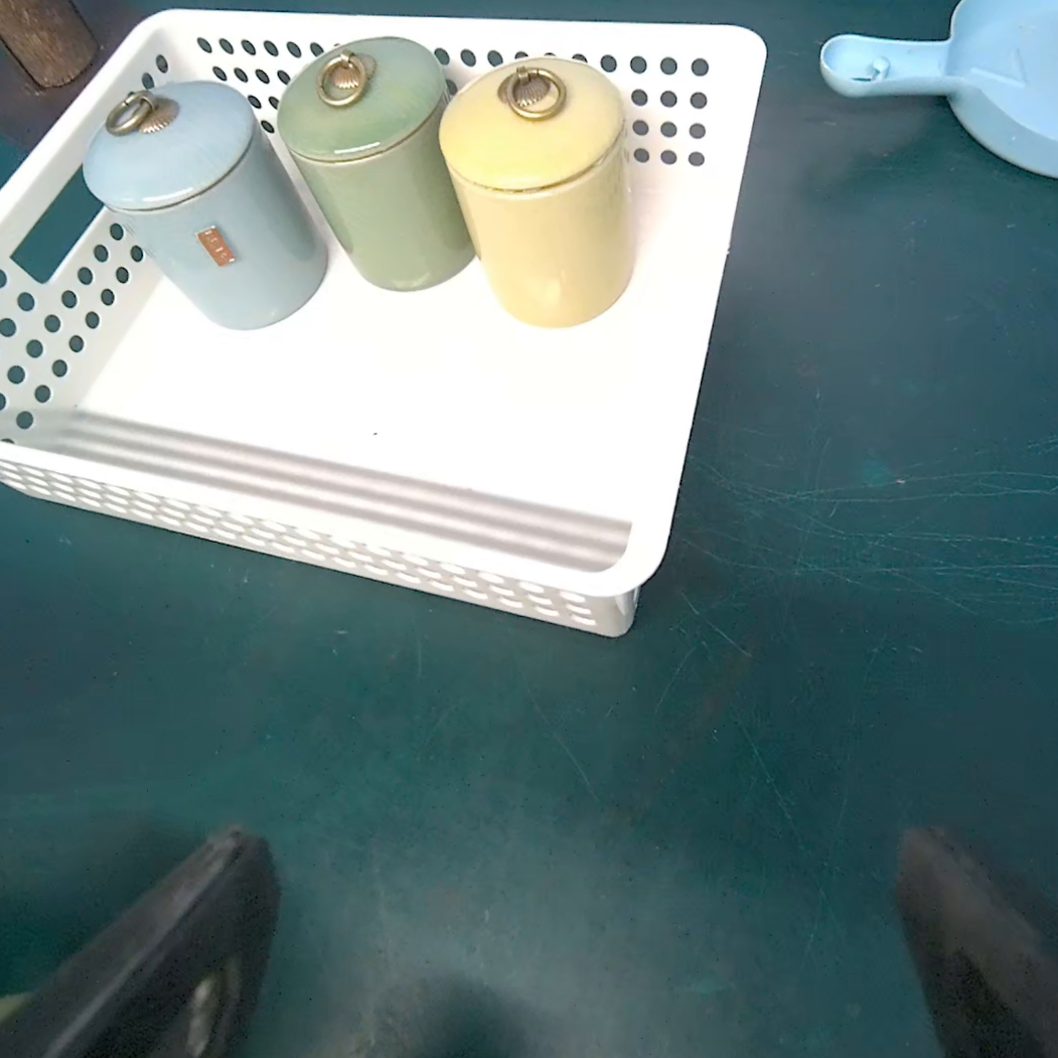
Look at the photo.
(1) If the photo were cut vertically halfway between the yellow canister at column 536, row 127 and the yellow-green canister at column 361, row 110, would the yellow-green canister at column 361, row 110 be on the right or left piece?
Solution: left
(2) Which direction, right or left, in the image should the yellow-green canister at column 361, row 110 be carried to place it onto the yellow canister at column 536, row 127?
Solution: right
